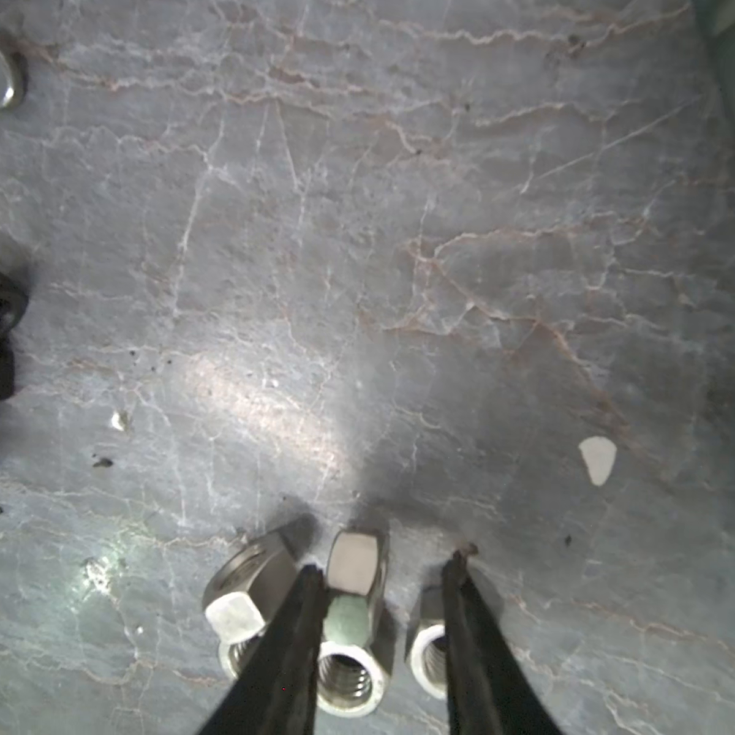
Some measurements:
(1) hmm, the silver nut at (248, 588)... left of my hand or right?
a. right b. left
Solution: b
